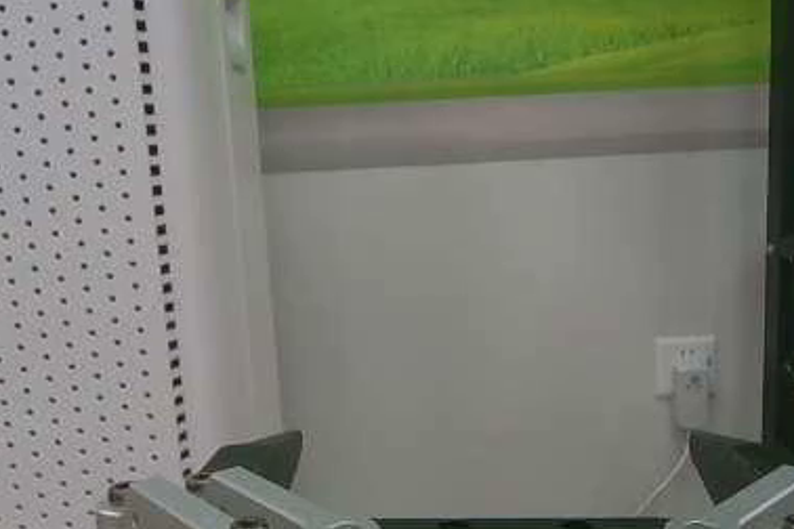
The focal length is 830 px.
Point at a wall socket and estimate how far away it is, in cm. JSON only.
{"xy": [687, 360], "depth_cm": 112.8}
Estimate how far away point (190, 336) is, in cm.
59.0
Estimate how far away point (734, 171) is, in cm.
109.8
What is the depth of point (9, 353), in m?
0.57
